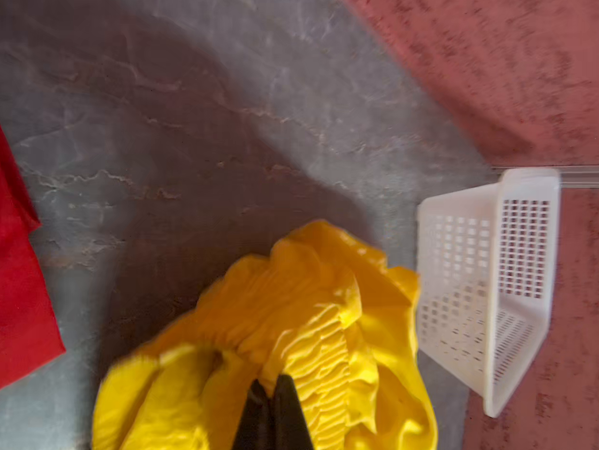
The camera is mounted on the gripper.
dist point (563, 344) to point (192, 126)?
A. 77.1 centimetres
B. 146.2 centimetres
A. 77.1 centimetres

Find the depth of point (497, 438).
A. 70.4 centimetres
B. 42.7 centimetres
A. 70.4 centimetres

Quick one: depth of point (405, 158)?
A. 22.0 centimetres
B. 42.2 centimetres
B. 42.2 centimetres

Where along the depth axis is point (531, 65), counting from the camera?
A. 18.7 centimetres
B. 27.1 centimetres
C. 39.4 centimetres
C. 39.4 centimetres

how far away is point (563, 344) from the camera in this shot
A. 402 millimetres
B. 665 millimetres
B. 665 millimetres

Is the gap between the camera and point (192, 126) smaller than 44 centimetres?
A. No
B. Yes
B. Yes

